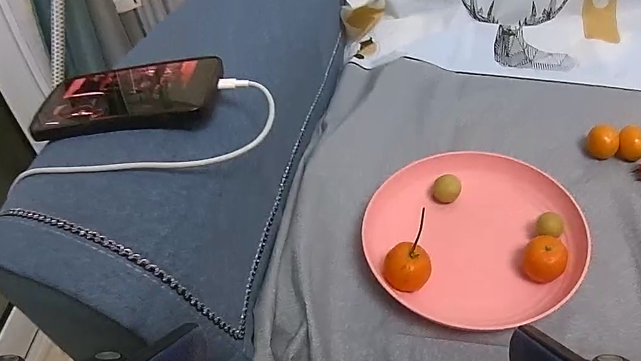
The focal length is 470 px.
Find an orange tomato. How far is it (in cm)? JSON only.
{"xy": [546, 256], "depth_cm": 35.3}
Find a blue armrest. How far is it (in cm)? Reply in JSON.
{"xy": [118, 259], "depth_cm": 24.5}
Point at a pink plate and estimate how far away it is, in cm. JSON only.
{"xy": [476, 236], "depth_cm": 40.8}
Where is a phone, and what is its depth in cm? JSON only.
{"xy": [174, 92], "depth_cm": 31.8}
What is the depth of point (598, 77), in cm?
56.9
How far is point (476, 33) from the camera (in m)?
0.651
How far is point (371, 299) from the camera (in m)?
0.371
